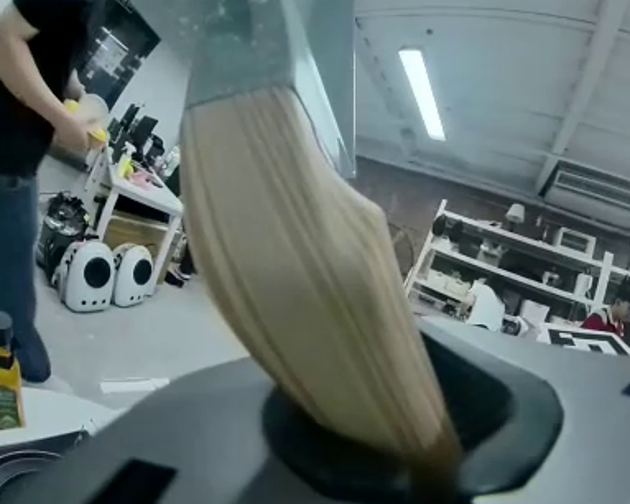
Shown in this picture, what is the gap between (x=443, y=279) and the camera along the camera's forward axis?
2.520 meters

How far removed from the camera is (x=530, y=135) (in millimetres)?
1692

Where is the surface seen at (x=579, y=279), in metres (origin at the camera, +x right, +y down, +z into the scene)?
(2.608, 0.473, 1.660)

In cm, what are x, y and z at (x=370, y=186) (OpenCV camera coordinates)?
(83.2, -98.8, 367.4)

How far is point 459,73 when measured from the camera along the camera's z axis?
1.540 metres

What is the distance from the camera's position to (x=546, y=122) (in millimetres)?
1398

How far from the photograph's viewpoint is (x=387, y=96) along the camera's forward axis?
237.3cm

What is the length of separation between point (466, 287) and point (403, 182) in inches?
71.26

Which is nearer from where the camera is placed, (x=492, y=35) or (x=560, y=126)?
(x=492, y=35)

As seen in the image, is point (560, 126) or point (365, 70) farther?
point (365, 70)

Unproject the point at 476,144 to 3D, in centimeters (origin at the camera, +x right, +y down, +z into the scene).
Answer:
(191.6, -127.4, 237.1)

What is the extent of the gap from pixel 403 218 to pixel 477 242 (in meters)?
1.125

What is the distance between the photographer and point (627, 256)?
150.0 cm

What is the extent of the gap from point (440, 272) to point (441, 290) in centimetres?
22.2

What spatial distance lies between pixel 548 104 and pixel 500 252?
1.619 m

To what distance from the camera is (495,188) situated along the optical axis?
258.9 cm

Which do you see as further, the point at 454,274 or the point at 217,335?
the point at 454,274

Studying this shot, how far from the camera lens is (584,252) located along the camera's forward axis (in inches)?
64.35

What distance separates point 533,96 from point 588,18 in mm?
878

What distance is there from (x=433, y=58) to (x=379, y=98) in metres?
0.863

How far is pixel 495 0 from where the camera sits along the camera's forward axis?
74.9cm
